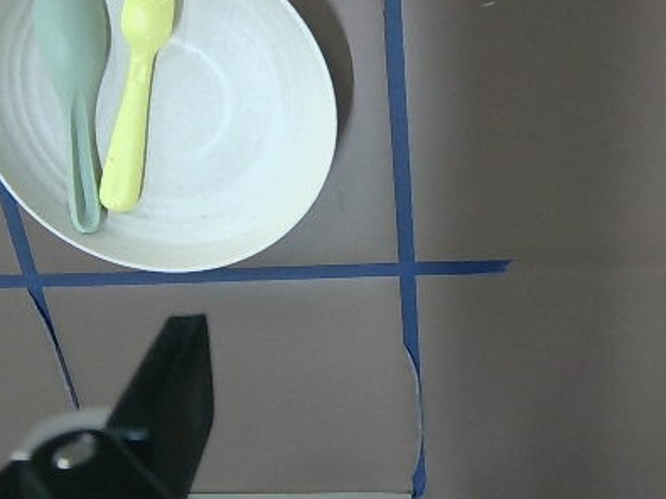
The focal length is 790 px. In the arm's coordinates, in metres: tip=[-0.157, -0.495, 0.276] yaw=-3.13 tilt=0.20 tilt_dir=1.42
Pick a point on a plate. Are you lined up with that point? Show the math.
Plate: at (241, 142)
Spot straight below the gripper: (436, 3)
Offset right in the image: about -0.112 m
Offset up in the image: about -0.080 m
Image right, in the arm's axes = (cos(yaw), sin(yaw)) = (cos(-3.13), sin(-3.13)) = (-1.000, -0.012)
Image up, in the arm's axes = (-sin(yaw), cos(yaw)) = (0.012, -1.000)
Move = offset right * image right + offset up * image up = -0.112 * (-1.000, -0.012) + (-0.080) * (0.012, -1.000) = (0.111, 0.081) m
Target = tip + move = (-0.157, -0.495) + (0.111, 0.081) = (-0.046, -0.414) m
Distance to move = sqrt(0.111^2 + 0.081^2) = 0.137 m
Lined up (within 0.02 m)? 0.137 >= 0.02, so no
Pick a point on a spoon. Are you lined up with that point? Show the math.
Spoon: at (68, 2)
Spot straight below the gripper: (436, 3)
Offset right in the image: about -0.193 m
Offset up in the image: about 0.006 m
Image right, in the arm's axes = (cos(yaw), sin(yaw)) = (cos(-3.13), sin(-3.13)) = (-1.000, -0.012)
Image up, in the arm's axes = (-sin(yaw), cos(yaw)) = (0.012, -1.000)
Move = offset right * image right + offset up * image up = -0.193 * (-1.000, -0.012) + 0.006 * (0.012, -1.000) = (0.193, -0.004) m
Target = tip + move = (-0.157, -0.495) + (0.193, -0.004) = (0.036, -0.499) m
Distance to move = sqrt(0.193^2 + (-0.004)^2) = 0.193 m
Lined up (within 0.02 m)? 0.193 >= 0.02, so no
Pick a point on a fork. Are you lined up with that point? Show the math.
Fork: at (147, 16)
Spot straight below the gripper: (436, 3)
Offset right in the image: about -0.149 m
Offset up in the image: about 0.000 m
Image right, in the arm's axes = (cos(yaw), sin(yaw)) = (cos(-3.13), sin(-3.13)) = (-1.000, -0.012)
Image up, in the arm's axes = (-sin(yaw), cos(yaw)) = (0.012, -1.000)
Move = offset right * image right + offset up * image up = -0.149 * (-1.000, -0.012) + 0.000 * (0.012, -1.000) = (0.149, 0.002) m
Target = tip + move = (-0.157, -0.495) + (0.149, 0.002) = (-0.008, -0.493) m
Distance to move = sqrt(0.149^2 + 0.002^2) = 0.149 m
Lined up (within 0.02 m)? 0.149 >= 0.02, so no
